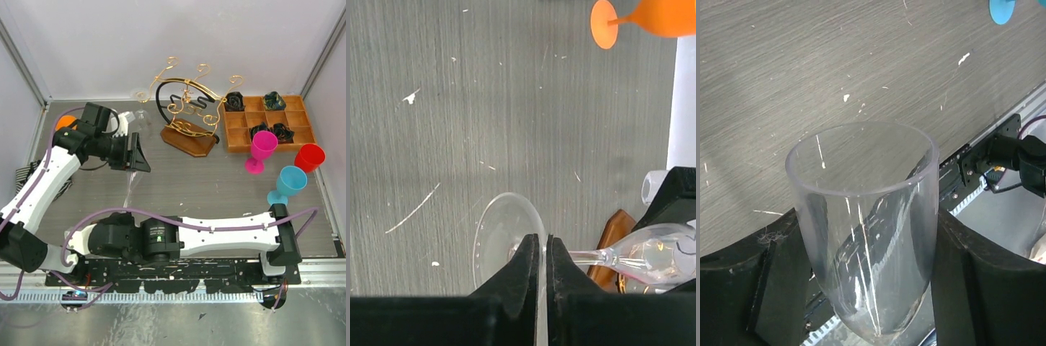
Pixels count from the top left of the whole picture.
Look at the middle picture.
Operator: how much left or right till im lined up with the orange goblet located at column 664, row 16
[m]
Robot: My estimate is 0.159 meters to the right.
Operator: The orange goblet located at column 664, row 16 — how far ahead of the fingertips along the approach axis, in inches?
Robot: 15.3 inches or so.
